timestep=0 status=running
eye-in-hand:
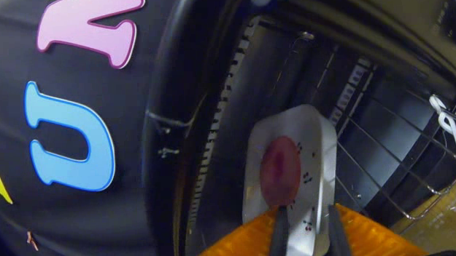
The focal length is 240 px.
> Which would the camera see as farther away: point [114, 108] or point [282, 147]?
Point [114, 108] is deeper.
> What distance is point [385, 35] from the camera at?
It's 6.0 centimeters away.
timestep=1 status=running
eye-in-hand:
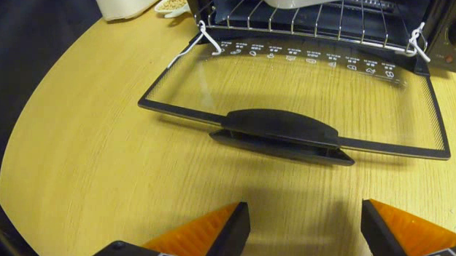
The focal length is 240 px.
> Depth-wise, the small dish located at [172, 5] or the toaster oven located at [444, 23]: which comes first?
The toaster oven is the nearer one.
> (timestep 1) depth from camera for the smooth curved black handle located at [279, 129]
Depth: 16.1 centimeters.
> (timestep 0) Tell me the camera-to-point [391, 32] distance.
5.8 centimeters or so.
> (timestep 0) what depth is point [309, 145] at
Looks like 16.3 centimeters.
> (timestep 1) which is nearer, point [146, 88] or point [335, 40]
Closer: point [335, 40]
